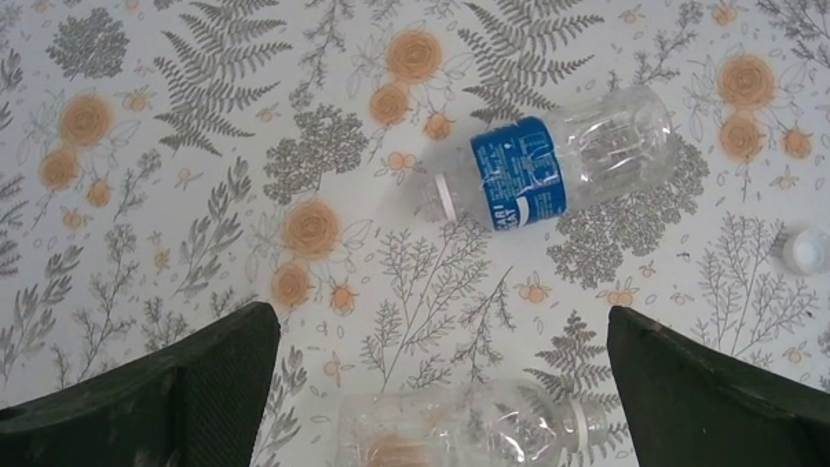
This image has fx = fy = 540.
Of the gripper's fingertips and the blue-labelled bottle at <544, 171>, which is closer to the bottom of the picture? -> the gripper's fingertips
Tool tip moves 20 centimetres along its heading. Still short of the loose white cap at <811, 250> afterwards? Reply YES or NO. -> NO
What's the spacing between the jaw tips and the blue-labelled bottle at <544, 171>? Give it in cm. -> 19.1
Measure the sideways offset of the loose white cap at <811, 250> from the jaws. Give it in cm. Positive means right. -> 24.4
